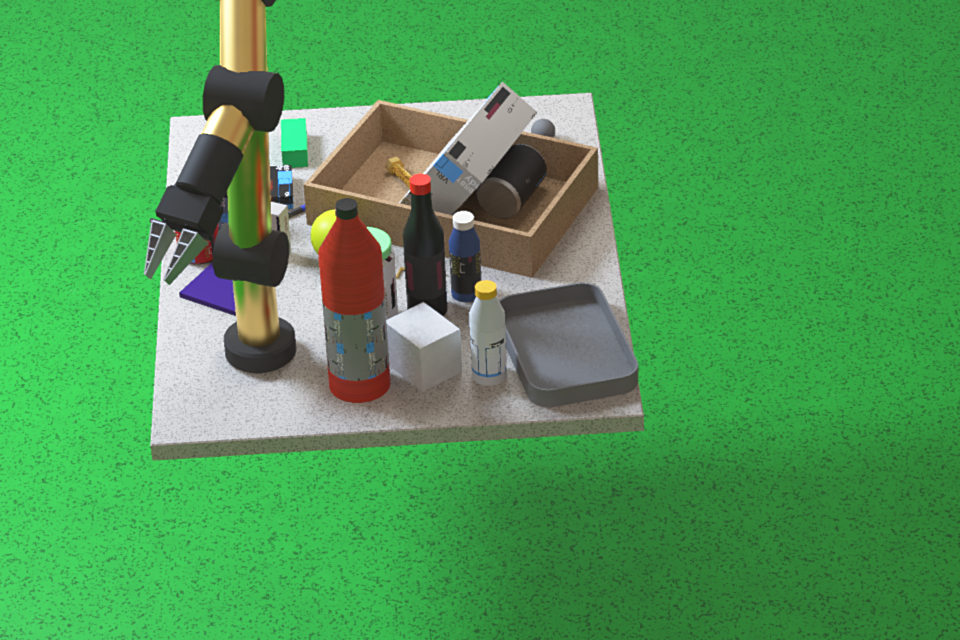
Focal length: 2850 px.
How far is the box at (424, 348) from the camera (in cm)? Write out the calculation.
True size ≈ 11.2 cm
Edge pixels: (406, 311), (441, 381)
Apparent size = √((441 − 406)² + (381 − 311)²) = 78 px
Depth = focal length × true size ÷ apparent size = 2850 × 11.2 ÷ 78 = 409.2 cm
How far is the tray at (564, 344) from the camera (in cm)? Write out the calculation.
True size ≈ 17.7 cm
Edge pixels: (509, 355), (623, 333)
Apparent size = √((623 − 509)² + (355 − 333)²) = 116 px
Depth = focal length × true size ÷ apparent size = 2850 × 17.7 ÷ 116 = 434.9 cm
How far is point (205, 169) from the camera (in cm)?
372.4
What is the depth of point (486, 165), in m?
4.27
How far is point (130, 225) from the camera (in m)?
5.70
